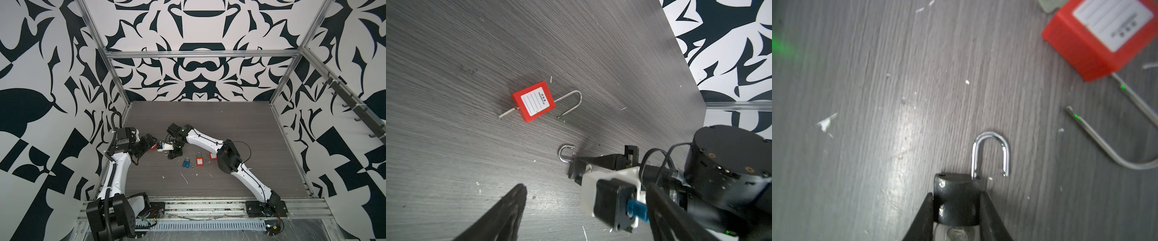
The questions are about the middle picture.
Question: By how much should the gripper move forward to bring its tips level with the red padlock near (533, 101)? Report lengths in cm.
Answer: That'd be 10.7 cm.

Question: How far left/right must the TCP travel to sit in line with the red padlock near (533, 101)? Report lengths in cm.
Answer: Approximately 6.5 cm to the left.

